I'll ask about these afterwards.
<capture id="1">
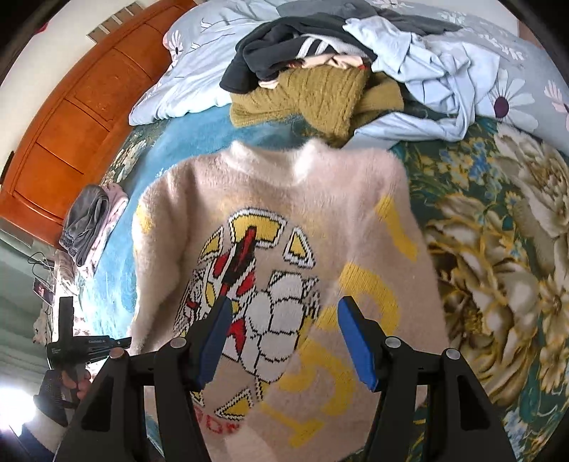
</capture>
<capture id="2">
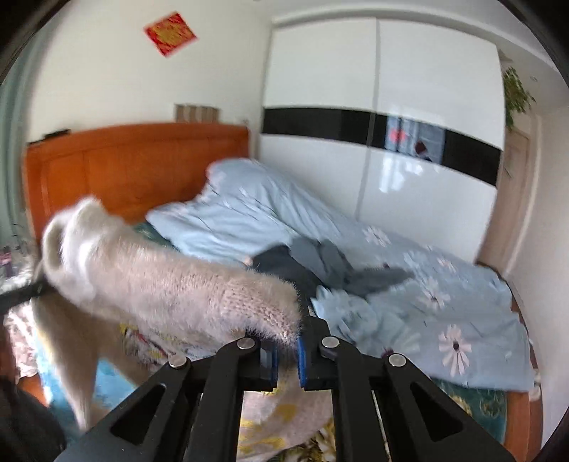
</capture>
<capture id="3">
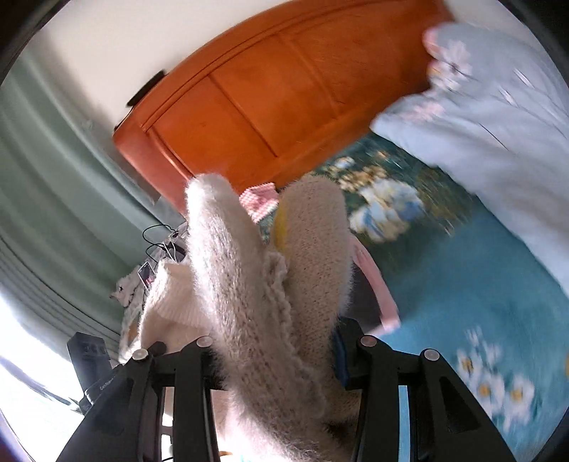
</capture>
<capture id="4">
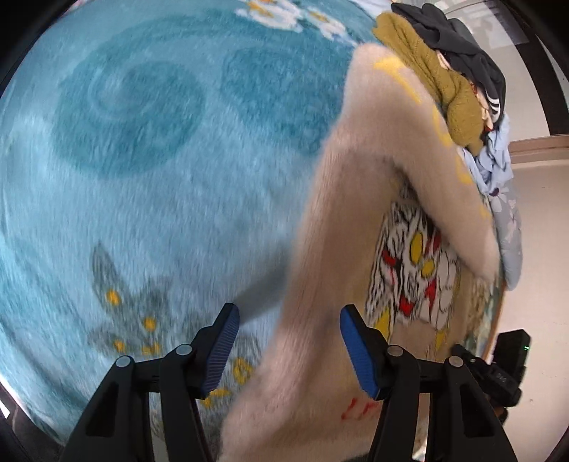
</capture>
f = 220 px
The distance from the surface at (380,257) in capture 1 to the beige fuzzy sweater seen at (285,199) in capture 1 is 137 mm.
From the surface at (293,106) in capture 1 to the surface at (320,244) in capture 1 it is 227 mm.
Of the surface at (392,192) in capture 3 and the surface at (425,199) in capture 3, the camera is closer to the surface at (425,199) in capture 3.
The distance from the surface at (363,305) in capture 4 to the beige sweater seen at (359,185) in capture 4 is 78 mm.
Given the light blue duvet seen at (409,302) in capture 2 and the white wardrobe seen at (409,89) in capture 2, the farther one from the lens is the white wardrobe.
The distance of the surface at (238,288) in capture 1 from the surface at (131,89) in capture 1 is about 1222 mm.
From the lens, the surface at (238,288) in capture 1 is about 234 mm away.
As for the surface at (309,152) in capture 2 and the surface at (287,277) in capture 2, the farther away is the surface at (309,152) in capture 2.
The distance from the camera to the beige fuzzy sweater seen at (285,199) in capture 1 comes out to 246 mm.
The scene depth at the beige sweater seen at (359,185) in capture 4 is 130 mm.
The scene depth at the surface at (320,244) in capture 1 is 214 mm.
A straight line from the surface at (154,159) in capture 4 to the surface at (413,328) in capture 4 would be 228 mm long.
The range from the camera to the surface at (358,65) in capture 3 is 526 mm.
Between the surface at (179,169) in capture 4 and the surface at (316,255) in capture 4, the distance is 95 mm.
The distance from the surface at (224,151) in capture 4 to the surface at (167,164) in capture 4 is 36 mm.
